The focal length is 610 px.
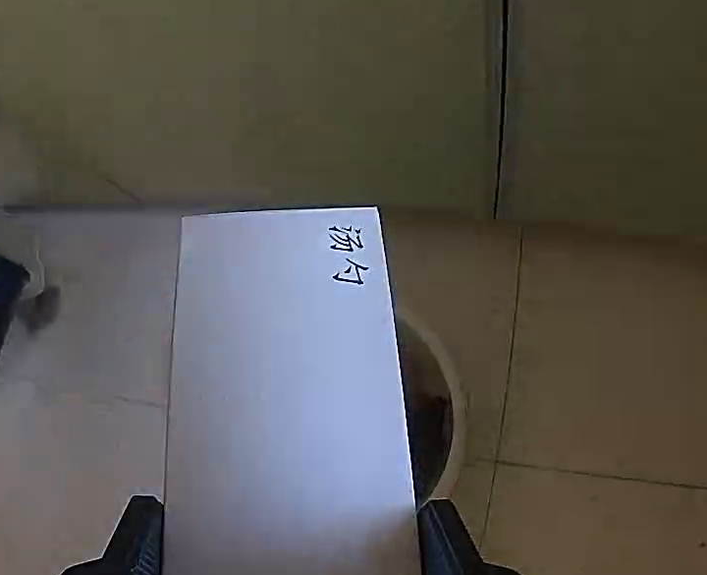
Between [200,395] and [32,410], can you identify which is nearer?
[200,395]

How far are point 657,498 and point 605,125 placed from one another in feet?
0.970

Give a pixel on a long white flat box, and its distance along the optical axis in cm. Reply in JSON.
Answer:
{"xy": [293, 552], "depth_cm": 10.3}

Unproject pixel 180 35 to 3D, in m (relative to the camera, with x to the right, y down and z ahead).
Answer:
(-0.066, -0.102, 0.220)

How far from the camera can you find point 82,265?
0.566 m

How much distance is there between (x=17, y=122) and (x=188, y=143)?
4.03 inches

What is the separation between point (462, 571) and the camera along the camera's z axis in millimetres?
91

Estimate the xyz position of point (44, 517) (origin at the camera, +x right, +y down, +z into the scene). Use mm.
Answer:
(-304, 223, 512)

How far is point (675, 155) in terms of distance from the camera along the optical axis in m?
0.248

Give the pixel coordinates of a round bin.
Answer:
(435, 395)

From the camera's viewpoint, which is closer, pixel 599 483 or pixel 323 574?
pixel 323 574

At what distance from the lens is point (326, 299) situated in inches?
5.18

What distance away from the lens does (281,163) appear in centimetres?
34.2

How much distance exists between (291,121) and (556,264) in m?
0.253

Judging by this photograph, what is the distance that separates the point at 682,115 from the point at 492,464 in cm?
29.2

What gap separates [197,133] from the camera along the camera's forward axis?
0.312 meters

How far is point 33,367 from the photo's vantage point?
552 millimetres

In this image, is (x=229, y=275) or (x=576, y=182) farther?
(x=576, y=182)

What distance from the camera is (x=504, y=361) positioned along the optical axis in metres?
0.443
